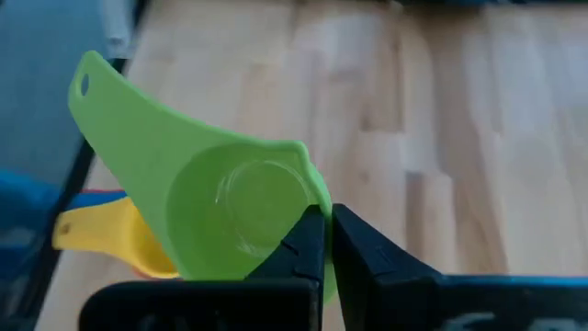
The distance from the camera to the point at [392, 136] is 11.9 inches.
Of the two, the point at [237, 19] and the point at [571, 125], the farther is the point at [237, 19].
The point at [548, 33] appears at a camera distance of 13.2 inches.
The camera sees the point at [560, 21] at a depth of 13.4 inches.
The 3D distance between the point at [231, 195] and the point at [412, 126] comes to 9.1 inches.
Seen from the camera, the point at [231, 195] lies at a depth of 5.1 inches.
